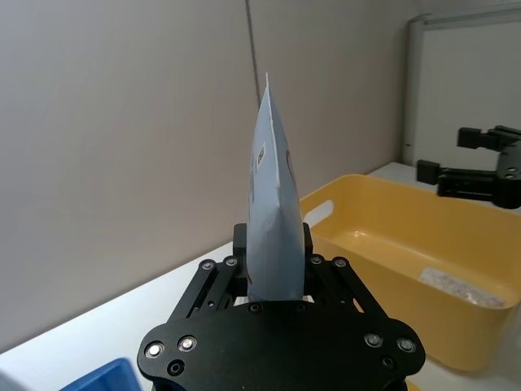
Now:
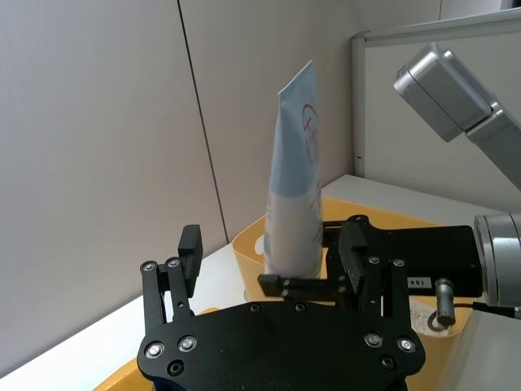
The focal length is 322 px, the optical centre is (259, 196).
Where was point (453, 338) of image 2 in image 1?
[508, 311]
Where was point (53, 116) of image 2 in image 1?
[132, 89]
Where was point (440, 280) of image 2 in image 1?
moved
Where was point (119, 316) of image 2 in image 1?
[175, 277]
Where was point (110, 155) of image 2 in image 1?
[177, 128]
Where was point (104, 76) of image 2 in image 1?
[176, 53]
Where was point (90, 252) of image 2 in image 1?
[155, 215]
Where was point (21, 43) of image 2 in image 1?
[112, 22]
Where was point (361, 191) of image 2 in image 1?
[409, 179]
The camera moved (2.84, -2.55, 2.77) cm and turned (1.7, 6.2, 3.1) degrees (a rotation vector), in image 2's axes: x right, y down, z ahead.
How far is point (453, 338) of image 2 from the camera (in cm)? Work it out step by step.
Match in image 1: (508, 311)
Lens distortion: small
Without the rotation = (508, 311) rotated by (-1.7, -6.2, -3.1) degrees = (464, 301)
Disparity in y = 301 − 338 = -37 px
Pixels from centre = 301 − 196 = 105 px
Depth = (focal length × move down − pixels from centre × move ahead) ÷ disparity = (322 × (-2.55) − 105 × 2.77) ÷ (-37) = (-821.1 − 290.85) ÷ (-37) = -1111.95 ÷ (-37) = 30.1 cm
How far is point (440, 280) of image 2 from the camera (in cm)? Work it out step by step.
Match in image 1: it moved, so can't triangulate
Estimated depth ≈ 19.6 cm
